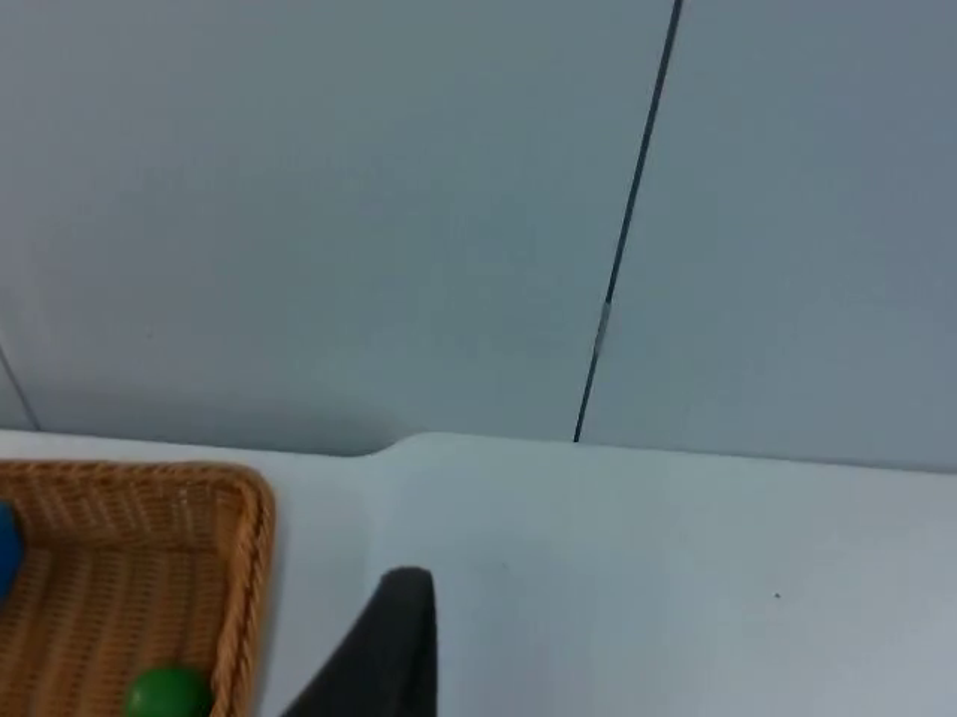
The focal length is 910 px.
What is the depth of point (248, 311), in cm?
58.2
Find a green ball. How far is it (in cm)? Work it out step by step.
Location: (166, 695)
Edges: (129, 690), (211, 690)
Size in the image = 211 − 129 = 82 px
Real size ≈ 4.2 cm
Depth = focal length × real size ÷ size in the image = 910 × 4.2 ÷ 82 = 46.6 cm
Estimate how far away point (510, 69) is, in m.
0.432
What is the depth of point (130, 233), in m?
0.538
